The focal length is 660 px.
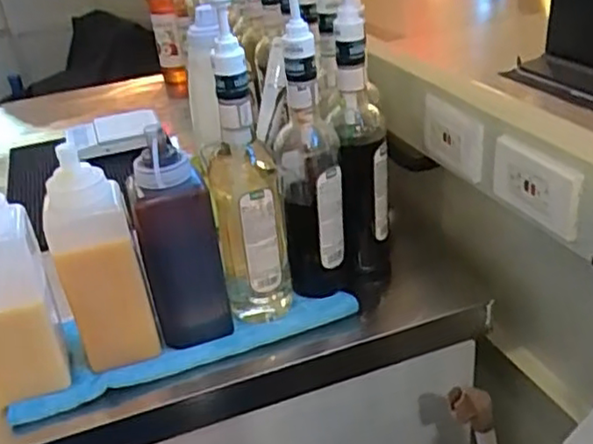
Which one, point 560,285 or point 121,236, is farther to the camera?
point 560,285

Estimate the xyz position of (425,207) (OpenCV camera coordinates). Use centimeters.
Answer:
(19.1, -2.1, 97.3)

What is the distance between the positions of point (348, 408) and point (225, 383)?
0.167 meters

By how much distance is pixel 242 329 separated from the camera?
770 millimetres

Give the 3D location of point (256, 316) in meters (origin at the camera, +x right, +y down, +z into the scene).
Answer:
(-0.047, 0.112, 0.785)

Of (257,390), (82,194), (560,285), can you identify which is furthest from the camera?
(560,285)

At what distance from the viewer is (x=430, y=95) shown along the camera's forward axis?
31.98 inches

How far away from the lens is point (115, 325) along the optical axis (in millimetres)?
714

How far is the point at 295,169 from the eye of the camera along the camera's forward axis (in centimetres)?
78.3

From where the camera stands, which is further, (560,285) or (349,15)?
(560,285)

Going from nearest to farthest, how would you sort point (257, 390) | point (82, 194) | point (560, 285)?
point (82, 194), point (257, 390), point (560, 285)

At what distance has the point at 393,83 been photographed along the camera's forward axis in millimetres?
909

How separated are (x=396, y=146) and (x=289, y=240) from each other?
0.228 meters

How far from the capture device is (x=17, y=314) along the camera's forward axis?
2.133 ft

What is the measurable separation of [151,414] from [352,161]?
0.365 meters

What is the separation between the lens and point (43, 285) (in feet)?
2.126

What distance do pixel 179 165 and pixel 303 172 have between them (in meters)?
0.170

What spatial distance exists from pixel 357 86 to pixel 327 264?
8.19 inches

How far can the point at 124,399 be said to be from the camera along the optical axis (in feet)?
2.271

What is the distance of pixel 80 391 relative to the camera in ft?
2.256

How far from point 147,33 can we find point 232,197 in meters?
1.700

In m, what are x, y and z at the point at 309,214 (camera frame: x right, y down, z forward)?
(0.015, -0.009, 0.770)
